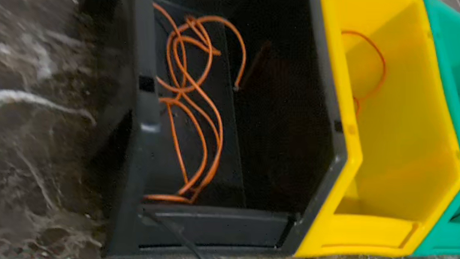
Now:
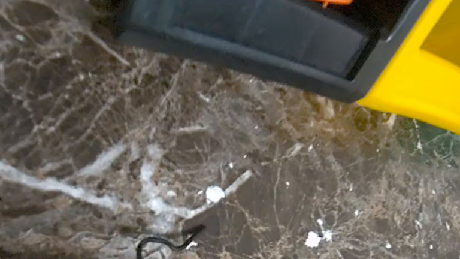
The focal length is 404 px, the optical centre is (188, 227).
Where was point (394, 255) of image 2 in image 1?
out of view
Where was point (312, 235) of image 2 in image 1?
out of view
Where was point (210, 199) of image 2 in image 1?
out of view
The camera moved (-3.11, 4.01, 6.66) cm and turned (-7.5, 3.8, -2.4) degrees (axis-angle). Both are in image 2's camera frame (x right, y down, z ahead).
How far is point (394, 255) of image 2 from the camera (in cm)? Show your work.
Match in image 1: out of view, so can't triangulate
Depth by eye ≈ 24.2 cm
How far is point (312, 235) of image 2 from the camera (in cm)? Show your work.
Match in image 1: out of view, so can't triangulate
Depth by eye ≈ 20.2 cm
